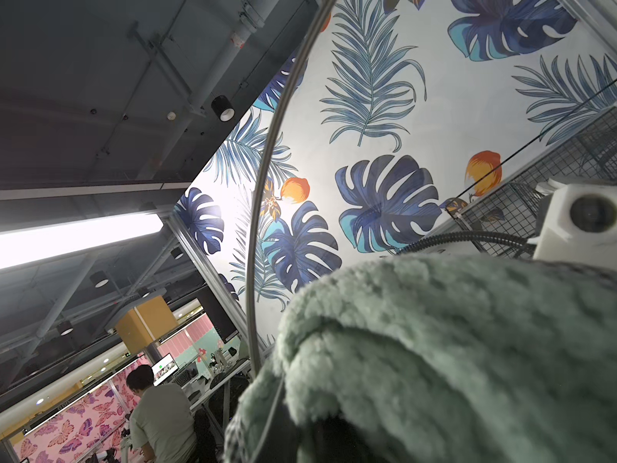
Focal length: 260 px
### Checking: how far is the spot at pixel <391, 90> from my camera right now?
59.1 cm.

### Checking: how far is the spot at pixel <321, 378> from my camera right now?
7.3 cm.

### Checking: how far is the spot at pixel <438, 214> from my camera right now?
60.2 cm.

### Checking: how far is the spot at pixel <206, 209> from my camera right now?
81.4 cm.

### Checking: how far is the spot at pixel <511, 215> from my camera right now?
53.2 cm.

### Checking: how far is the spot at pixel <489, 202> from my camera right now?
54.5 cm.

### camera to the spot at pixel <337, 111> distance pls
63.8 cm.

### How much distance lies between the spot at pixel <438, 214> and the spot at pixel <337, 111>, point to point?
33.6 cm.

